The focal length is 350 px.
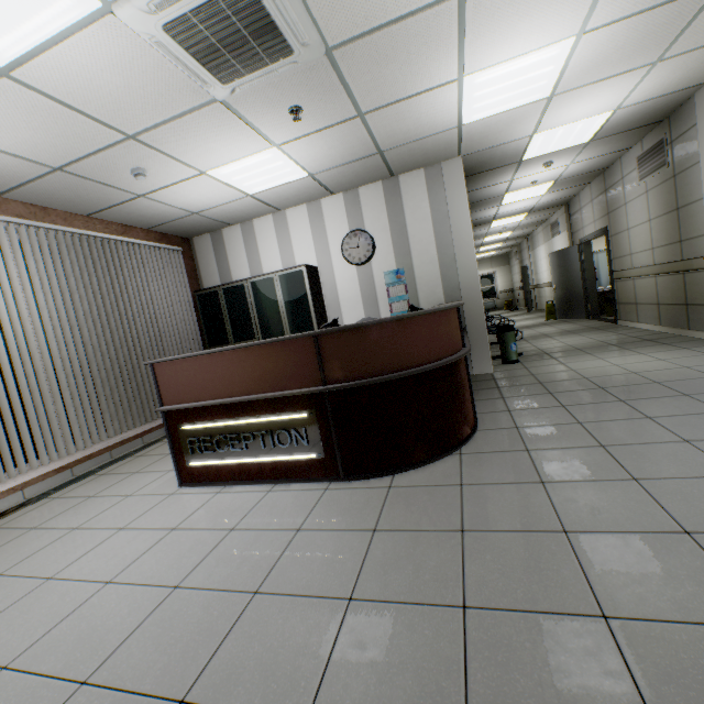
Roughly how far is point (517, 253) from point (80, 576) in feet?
66.8

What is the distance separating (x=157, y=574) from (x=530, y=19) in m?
4.72

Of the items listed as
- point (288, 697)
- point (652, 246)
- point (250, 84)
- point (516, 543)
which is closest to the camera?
point (288, 697)

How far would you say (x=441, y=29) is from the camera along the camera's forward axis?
2.70 meters

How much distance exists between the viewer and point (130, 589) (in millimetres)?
1962

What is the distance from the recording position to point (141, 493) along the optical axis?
330 centimetres

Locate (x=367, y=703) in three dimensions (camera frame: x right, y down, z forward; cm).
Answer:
(5, 116, 116)

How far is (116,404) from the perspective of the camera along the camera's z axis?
4.79 meters

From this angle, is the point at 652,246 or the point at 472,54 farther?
the point at 652,246

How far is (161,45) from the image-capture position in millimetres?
2324

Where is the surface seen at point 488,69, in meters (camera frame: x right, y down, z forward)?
(1.29, -2.65, 3.30)

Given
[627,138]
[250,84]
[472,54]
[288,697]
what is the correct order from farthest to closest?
[627,138] → [472,54] → [250,84] → [288,697]

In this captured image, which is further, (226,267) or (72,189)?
(226,267)

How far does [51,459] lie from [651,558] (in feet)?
17.5

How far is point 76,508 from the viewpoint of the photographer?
3.23 metres

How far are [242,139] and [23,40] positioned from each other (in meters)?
1.79

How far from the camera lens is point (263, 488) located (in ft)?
9.55

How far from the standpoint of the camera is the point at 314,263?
20.1 feet

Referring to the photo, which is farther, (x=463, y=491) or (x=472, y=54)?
(x=472, y=54)

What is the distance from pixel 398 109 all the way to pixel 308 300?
2.88 metres

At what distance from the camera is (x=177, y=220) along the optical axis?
18.6ft

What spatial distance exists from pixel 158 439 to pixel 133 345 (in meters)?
1.42

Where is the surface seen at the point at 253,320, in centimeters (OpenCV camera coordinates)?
(-168, -53, 600)
